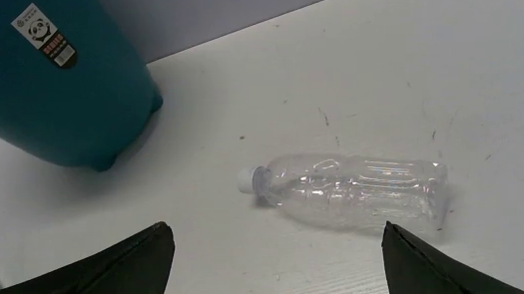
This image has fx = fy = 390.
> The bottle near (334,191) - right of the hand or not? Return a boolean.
True
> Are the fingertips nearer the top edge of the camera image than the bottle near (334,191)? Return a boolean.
False.
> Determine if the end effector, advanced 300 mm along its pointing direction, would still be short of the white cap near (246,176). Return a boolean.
False
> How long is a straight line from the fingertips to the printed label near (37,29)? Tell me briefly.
Estimated at 389 mm.
